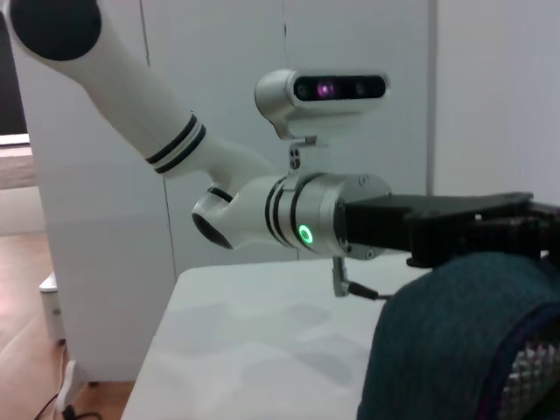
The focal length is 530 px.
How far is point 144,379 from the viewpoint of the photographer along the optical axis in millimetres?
478

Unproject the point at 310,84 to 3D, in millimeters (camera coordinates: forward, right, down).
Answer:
(363, 17, -88)

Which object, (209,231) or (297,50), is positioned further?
(297,50)

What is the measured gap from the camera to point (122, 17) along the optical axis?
1184 mm

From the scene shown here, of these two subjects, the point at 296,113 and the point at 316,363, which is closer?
the point at 296,113

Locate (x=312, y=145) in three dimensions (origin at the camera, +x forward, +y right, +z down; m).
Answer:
(0.398, 0.020, -0.050)

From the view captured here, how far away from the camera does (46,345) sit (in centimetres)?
192.8

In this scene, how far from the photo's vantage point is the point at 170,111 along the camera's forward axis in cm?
43.8

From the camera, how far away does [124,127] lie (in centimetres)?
43.0

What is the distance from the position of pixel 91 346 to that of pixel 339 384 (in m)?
1.230

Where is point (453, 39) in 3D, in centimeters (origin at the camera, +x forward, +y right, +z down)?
(110.8, 34.8, -35.8)

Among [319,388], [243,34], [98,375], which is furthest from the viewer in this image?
[98,375]

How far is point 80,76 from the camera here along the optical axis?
399 millimetres

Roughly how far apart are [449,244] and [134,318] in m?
1.345

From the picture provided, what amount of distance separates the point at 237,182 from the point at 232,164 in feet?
0.053

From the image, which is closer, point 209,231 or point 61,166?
point 209,231

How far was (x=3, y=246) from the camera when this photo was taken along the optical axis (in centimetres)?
301.4

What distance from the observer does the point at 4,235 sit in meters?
3.233

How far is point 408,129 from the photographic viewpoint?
4.130 feet

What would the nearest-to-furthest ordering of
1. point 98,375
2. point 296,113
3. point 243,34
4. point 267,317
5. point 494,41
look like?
point 296,113
point 267,317
point 494,41
point 243,34
point 98,375

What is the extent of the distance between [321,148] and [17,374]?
5.661 feet

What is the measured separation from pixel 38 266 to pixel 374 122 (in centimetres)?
210.9

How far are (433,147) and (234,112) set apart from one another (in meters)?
0.479
